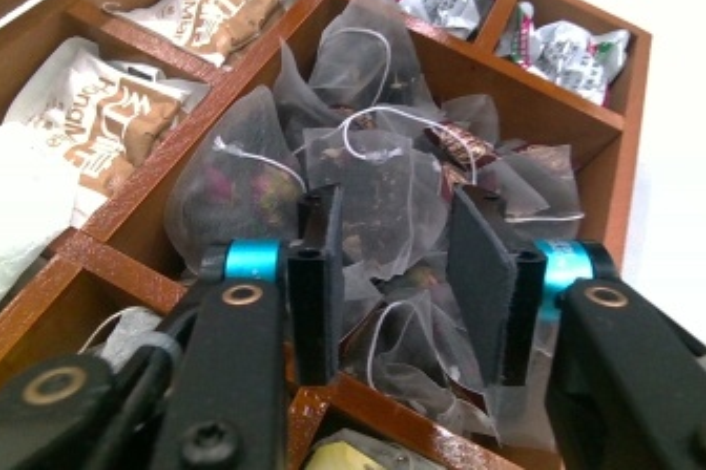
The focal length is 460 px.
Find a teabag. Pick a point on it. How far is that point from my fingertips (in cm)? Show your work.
Where the fingertips would meet: at (398, 225), depth ≈ 11.2 cm
Teabag: at (238, 191), depth ≈ 12.5 cm
Forward = object depth - fingertip depth = 12.5 - 11.2 = 1.3 cm
Right of the fingertips ≈ -4.2 cm
Down from the fingertips ≈ -0.9 cm
Total distance = sqrt(forward^2 + right^2 + down^2) = sqrt(1.3^2 + (-4.2)^2 + (-0.9)^2) = 4.5 cm
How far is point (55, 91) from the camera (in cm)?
13.8
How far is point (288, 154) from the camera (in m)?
0.140
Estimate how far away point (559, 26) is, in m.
0.191
